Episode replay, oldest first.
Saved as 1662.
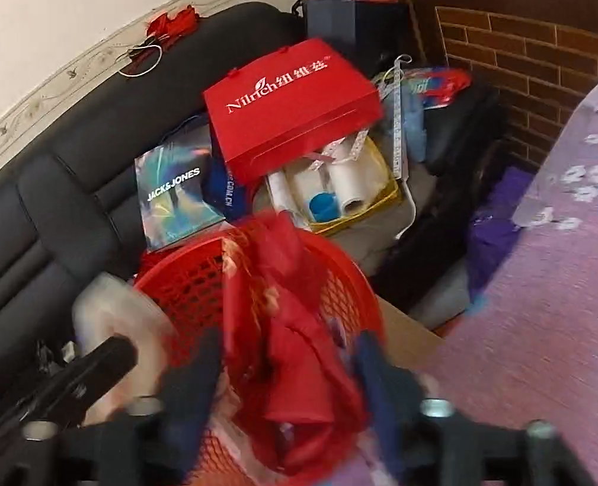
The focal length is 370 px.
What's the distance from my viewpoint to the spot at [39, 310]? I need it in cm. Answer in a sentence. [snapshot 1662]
The spot at [39, 310] sits 83.0 centimetres from the camera.
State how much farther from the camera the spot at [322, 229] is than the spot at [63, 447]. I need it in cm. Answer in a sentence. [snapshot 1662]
The difference in camera distance, the spot at [322, 229] minus the spot at [63, 447], is 61.8 centimetres.
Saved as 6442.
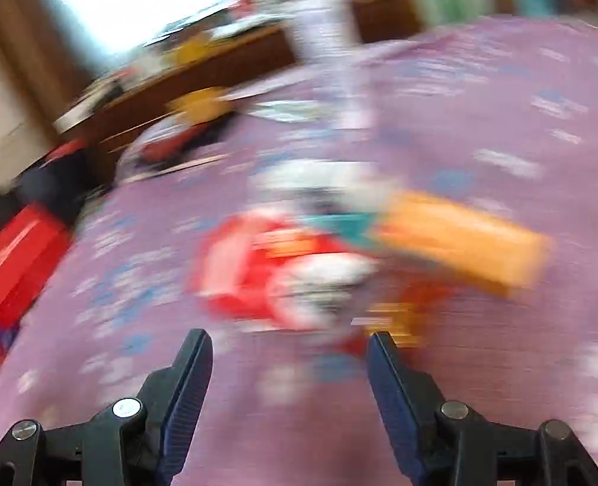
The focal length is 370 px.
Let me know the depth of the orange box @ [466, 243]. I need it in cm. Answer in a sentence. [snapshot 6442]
The orange box @ [466, 243] has a depth from the camera of 19.5 centimetres.
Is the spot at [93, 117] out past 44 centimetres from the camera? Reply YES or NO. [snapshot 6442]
YES
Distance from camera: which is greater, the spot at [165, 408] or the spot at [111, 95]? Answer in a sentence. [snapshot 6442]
From the camera's viewpoint, the farther of the spot at [165, 408] and the spot at [111, 95] is the spot at [111, 95].
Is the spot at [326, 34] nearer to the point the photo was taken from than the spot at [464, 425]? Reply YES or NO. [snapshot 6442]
NO
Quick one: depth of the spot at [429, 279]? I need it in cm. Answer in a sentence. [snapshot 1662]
The spot at [429, 279] has a depth from the camera of 82.0 centimetres.
